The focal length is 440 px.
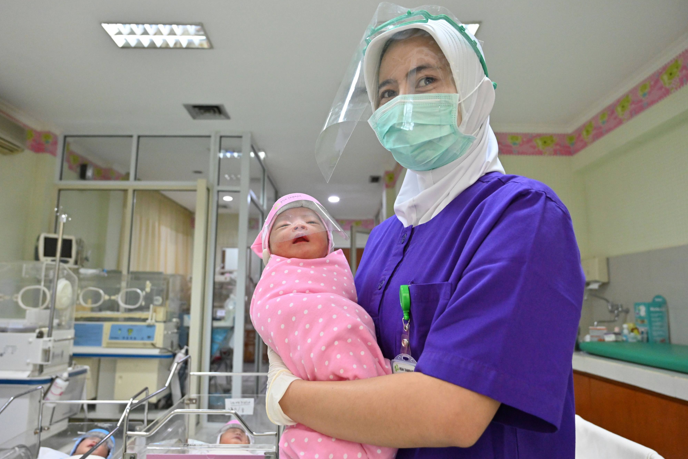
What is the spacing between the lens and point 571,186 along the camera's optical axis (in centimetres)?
410

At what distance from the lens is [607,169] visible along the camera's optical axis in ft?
12.2

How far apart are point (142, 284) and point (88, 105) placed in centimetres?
167

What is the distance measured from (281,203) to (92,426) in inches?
53.7

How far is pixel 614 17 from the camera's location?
260 centimetres

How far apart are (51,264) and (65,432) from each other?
6.13 ft

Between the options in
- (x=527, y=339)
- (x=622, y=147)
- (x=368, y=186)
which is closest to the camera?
(x=527, y=339)

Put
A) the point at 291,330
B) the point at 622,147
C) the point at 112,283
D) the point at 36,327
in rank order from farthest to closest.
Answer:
the point at 112,283 > the point at 622,147 > the point at 36,327 > the point at 291,330

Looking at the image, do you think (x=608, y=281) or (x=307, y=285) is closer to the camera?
(x=307, y=285)

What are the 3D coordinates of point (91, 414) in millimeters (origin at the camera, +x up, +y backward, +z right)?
(-1538, -3650, -2099)

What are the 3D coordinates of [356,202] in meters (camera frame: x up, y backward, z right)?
(0.10, -1.55, 0.04)

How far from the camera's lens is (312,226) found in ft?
3.23

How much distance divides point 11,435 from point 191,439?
186cm

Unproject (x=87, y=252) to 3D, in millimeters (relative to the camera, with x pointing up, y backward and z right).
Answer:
(-225, -4263, -2483)

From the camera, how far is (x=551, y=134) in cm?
416

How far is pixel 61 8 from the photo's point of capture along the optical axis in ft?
8.57

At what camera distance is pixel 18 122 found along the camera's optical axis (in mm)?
4032

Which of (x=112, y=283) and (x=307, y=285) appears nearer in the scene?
(x=307, y=285)

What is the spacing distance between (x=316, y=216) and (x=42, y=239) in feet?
12.4

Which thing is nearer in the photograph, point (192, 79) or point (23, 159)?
point (192, 79)

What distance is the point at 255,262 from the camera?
4315 mm

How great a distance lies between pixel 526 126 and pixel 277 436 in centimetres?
396

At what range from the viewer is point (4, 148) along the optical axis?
380cm
